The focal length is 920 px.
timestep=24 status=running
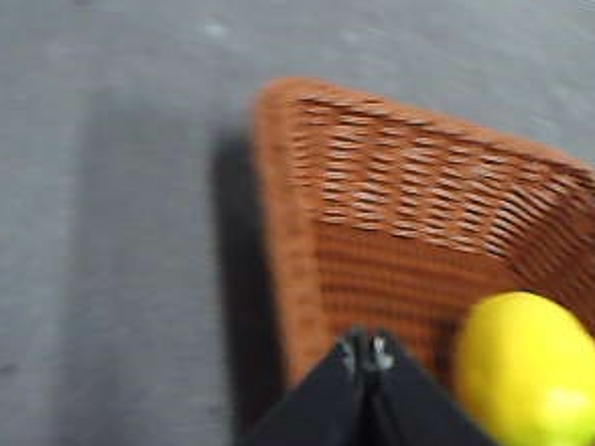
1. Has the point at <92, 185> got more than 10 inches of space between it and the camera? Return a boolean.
True
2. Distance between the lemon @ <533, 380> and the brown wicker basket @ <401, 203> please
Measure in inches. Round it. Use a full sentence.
In the real scene, the lemon @ <533, 380> and the brown wicker basket @ <401, 203> are separated by 5 inches, point to point.
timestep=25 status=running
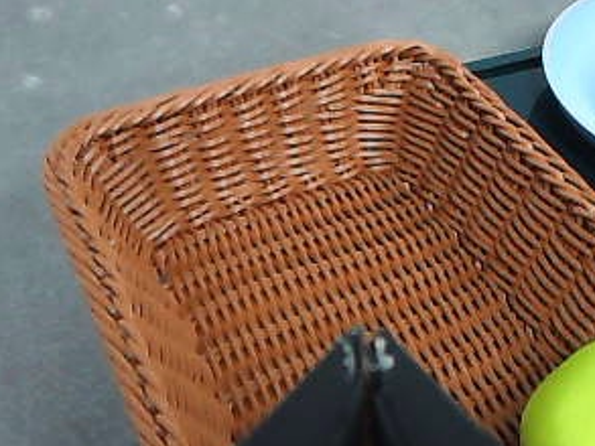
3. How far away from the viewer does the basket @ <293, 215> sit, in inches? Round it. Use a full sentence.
The basket @ <293, 215> appears at a camera distance of 17 inches.
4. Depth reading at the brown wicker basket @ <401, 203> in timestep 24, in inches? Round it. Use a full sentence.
The z-distance from the camera to the brown wicker basket @ <401, 203> in timestep 24 is 17 inches.
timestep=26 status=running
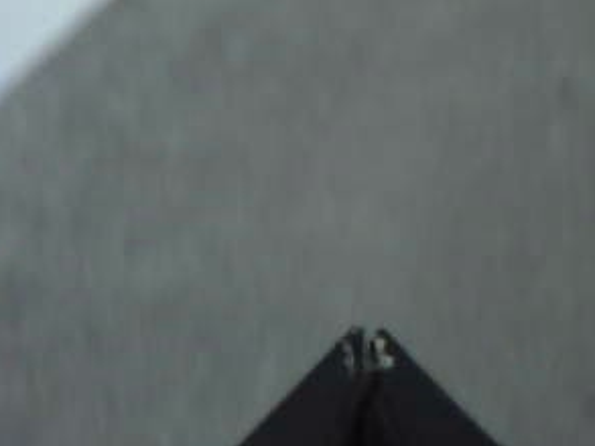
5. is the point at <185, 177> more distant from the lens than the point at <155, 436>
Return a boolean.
True
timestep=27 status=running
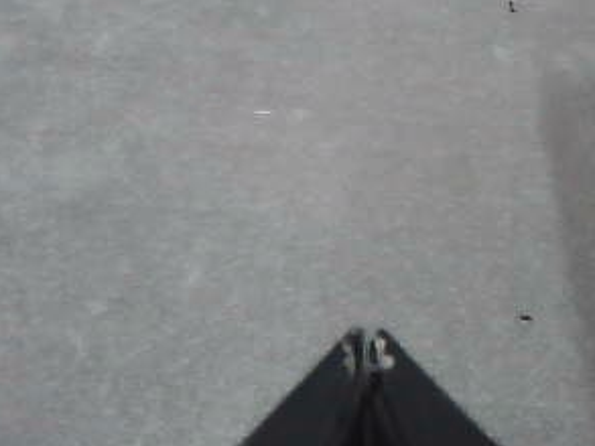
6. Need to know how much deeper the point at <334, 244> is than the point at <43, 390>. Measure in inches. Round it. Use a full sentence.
Taking the point at <43, 390> as the reference, the point at <334, 244> is farther away by 2 inches.
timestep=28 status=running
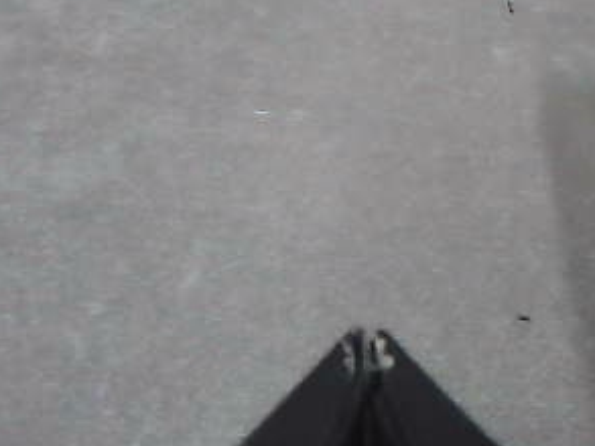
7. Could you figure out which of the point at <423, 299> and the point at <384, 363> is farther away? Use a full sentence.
Given the point at <423, 299> and the point at <384, 363>, the farther one from the lens is the point at <423, 299>.
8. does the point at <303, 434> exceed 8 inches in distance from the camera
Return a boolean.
False
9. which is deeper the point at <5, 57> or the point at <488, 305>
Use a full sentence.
Comparing the point at <488, 305> and the point at <5, 57>, the more distant object is the point at <5, 57>.
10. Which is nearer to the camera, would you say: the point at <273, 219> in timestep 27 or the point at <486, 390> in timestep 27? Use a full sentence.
Comparing the point at <273, 219> in timestep 27 and the point at <486, 390> in timestep 27, the smaller distance from the camera belongs to the point at <486, 390> in timestep 27.
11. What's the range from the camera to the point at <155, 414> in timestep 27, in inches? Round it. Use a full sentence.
The point at <155, 414> in timestep 27 lies at roughly 11 inches from the camera.
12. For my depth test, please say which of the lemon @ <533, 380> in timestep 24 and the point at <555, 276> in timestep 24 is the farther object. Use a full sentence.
Comparing how far the lemon @ <533, 380> in timestep 24 and the point at <555, 276> in timestep 24 are from the camera, the farther is the point at <555, 276> in timestep 24.
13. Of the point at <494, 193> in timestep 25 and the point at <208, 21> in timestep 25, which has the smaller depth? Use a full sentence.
In the comparison between the point at <494, 193> in timestep 25 and the point at <208, 21> in timestep 25, the closer to the camera is the point at <494, 193> in timestep 25.
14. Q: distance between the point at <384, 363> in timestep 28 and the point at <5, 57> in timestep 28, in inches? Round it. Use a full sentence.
Between the point at <384, 363> in timestep 28 and the point at <5, 57> in timestep 28, the distance is 15 inches.
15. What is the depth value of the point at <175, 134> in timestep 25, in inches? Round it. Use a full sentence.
Measured from the camera, the point at <175, 134> in timestep 25 is 16 inches away.
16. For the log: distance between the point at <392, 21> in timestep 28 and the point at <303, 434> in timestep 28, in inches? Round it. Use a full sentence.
The real-world distance between the point at <392, 21> in timestep 28 and the point at <303, 434> in timestep 28 is approximately 16 inches.
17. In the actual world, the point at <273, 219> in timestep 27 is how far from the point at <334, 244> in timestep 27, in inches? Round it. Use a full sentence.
The real-world distance between the point at <273, 219> in timestep 27 and the point at <334, 244> in timestep 27 is approximately 1 inch.
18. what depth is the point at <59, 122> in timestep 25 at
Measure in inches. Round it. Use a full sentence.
Along the camera's viewing axis, the point at <59, 122> in timestep 25 is 20 inches out.
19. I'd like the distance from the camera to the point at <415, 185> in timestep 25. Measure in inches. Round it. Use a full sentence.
From the lens, the point at <415, 185> in timestep 25 is about 17 inches away.
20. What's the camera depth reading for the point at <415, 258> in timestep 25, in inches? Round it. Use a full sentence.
The camera's distance to the point at <415, 258> in timestep 25 comes out to 16 inches.
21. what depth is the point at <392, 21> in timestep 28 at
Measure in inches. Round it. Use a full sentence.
Relative to the camera, the point at <392, 21> in timestep 28 sits at a depth of 19 inches.
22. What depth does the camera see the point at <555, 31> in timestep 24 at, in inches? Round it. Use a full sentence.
The estimated depth of the point at <555, 31> in timestep 24 from the camera is 29 inches.
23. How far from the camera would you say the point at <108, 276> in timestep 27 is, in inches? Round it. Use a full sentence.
The estimated depth of the point at <108, 276> in timestep 27 from the camera is 13 inches.
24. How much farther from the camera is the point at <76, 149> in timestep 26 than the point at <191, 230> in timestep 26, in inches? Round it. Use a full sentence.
Taking the point at <191, 230> in timestep 26 as the reference, the point at <76, 149> in timestep 26 is farther away by 3 inches.
